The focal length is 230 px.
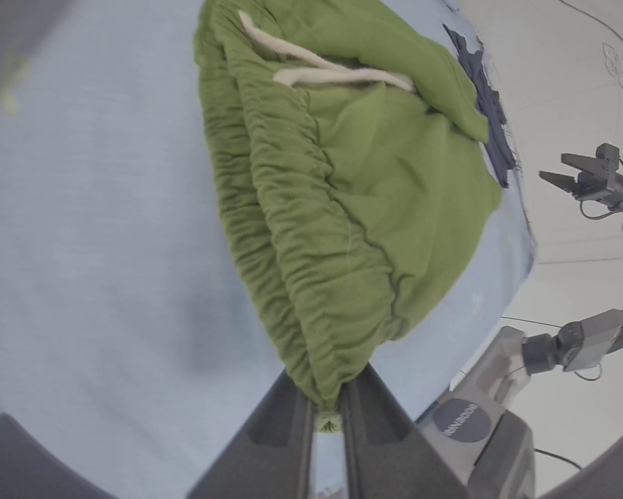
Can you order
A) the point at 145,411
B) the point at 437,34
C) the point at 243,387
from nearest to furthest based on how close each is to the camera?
the point at 145,411
the point at 243,387
the point at 437,34

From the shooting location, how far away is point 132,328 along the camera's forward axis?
0.090m

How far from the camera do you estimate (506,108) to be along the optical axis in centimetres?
66.2

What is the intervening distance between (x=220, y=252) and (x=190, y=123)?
70mm

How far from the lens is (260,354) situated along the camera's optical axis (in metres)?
0.123

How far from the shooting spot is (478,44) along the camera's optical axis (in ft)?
2.095

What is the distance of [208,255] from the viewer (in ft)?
0.367

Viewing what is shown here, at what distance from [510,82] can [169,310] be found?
1.250 metres

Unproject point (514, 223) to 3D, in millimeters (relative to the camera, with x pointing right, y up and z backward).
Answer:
(588, 66, -532)

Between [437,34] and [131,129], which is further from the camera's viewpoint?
[437,34]

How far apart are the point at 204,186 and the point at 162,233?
1.23 inches

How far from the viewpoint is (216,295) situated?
4.44 inches

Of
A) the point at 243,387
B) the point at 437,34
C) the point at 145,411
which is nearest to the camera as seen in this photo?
the point at 145,411

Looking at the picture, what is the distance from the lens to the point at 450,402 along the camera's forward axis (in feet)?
0.814

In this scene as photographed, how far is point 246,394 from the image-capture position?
116 millimetres

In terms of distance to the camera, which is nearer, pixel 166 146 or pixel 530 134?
pixel 166 146

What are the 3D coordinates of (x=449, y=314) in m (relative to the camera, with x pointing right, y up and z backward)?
(0.162, -0.079, -0.248)

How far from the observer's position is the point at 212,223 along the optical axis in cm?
11.3

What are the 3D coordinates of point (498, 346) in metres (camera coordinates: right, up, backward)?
(0.378, -0.206, -0.374)

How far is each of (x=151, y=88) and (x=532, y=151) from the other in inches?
42.77

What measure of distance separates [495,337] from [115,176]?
2.046 feet

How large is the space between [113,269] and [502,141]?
0.724 meters

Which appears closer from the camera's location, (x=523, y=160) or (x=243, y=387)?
(x=243, y=387)
